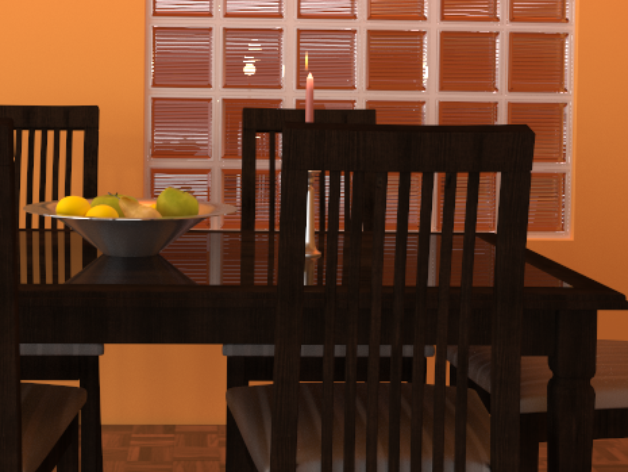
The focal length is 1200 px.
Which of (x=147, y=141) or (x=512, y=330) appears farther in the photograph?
(x=147, y=141)

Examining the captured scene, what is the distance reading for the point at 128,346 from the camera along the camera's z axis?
118 inches

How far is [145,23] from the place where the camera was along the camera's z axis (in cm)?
291

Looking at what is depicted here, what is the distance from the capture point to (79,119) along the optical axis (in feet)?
7.99

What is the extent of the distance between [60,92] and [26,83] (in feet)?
0.28

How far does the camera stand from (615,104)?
10.00 ft

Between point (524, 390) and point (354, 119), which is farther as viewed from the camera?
point (354, 119)

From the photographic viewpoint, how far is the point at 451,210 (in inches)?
53.6

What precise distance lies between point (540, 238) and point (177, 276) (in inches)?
63.4

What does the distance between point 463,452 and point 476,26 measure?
1776 millimetres

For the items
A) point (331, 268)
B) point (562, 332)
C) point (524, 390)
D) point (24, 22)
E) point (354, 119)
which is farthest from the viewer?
point (24, 22)

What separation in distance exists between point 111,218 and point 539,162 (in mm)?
1598

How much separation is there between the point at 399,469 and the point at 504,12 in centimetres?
183

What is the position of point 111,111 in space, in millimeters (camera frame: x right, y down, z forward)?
(-501, -306, 2926)

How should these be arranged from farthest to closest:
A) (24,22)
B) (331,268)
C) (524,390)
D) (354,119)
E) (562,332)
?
(24,22) → (354,119) → (524,390) → (562,332) → (331,268)

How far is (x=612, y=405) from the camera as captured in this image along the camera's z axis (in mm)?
1817

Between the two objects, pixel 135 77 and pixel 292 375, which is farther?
pixel 135 77

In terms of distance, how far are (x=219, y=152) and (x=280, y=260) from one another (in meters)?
1.65

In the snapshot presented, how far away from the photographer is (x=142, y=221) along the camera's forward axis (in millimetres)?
1757

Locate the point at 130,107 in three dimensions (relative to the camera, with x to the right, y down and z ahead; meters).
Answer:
(-0.45, -0.32, 2.93)

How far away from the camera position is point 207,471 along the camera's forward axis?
2.68 meters

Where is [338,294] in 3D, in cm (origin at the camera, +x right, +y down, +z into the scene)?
(3, 7, 157)

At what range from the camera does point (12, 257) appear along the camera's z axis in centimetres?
132
